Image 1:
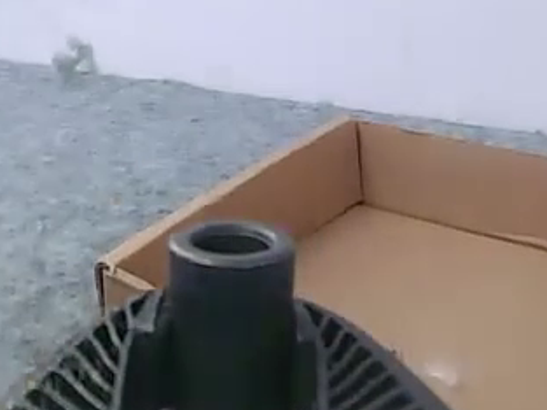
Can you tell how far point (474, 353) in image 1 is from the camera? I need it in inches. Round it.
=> 11
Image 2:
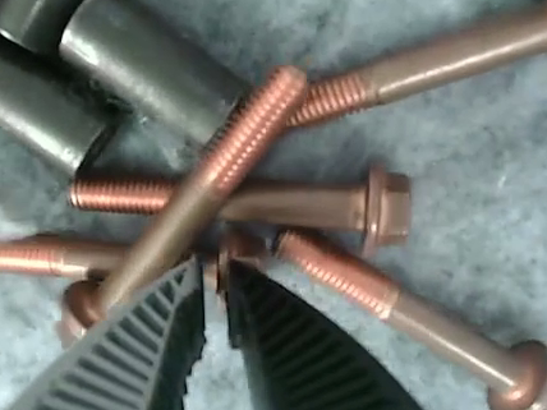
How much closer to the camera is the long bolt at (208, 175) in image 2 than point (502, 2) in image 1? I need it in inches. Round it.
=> 12
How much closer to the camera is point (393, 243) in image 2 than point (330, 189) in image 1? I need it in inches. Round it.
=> 8
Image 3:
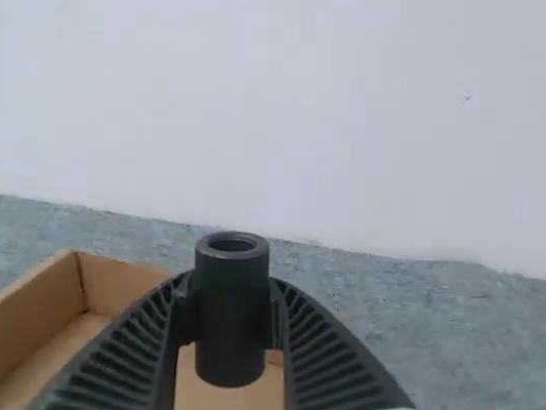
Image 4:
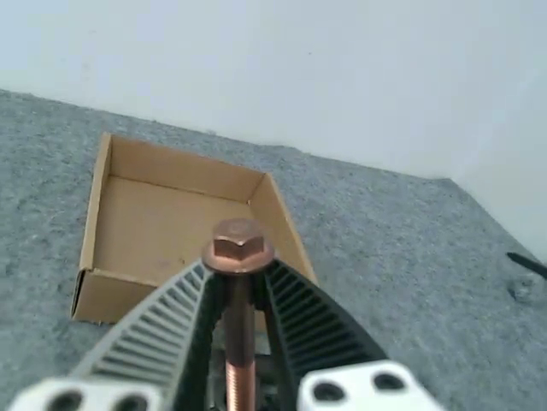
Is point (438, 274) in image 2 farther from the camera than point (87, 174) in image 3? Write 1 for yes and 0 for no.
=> 0
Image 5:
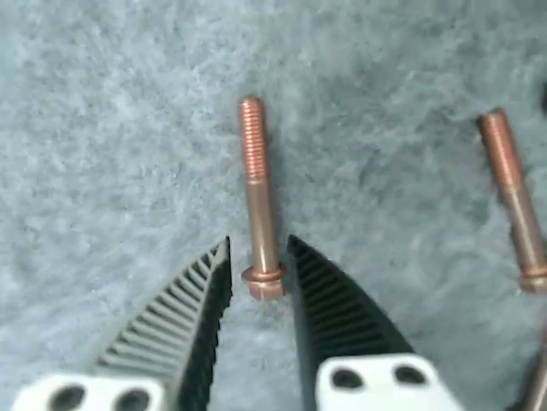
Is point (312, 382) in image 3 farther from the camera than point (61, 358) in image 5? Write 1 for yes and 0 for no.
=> 0
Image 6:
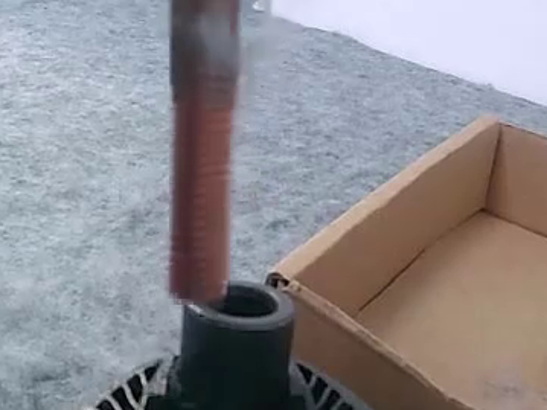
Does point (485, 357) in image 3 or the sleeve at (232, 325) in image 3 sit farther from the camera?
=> point (485, 357) in image 3
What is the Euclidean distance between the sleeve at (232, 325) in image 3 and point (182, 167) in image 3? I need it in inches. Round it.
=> 11
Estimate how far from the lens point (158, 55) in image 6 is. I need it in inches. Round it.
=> 15
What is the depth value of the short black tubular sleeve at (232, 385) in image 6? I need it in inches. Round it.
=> 4
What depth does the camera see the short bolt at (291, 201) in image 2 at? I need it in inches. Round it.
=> 5
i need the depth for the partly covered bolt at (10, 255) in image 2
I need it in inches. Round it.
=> 6
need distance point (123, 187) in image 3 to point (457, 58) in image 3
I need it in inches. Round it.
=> 11
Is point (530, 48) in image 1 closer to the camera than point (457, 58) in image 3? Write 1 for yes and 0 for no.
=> 0
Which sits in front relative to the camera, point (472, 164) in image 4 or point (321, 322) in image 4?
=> point (321, 322) in image 4
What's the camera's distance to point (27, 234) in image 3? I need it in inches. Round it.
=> 15
